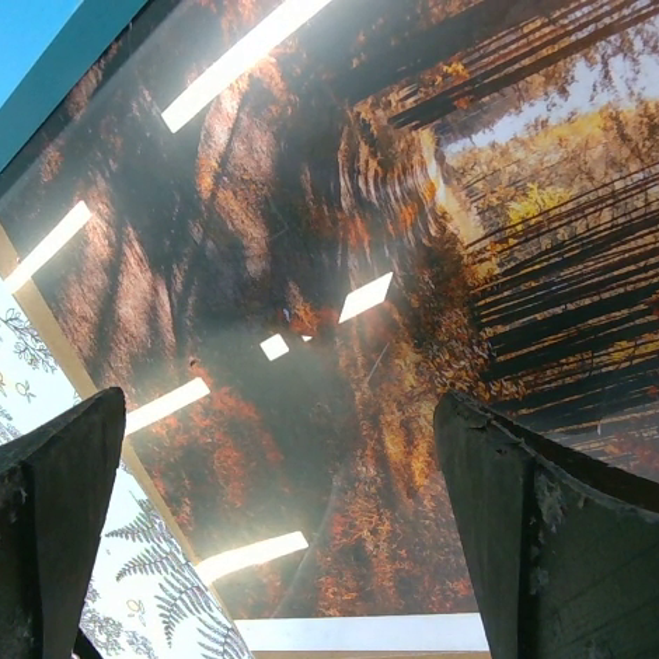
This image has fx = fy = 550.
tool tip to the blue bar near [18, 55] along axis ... 6.2 cm
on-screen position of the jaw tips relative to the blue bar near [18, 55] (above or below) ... Below
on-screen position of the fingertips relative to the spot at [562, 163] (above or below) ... Below
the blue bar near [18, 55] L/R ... Left
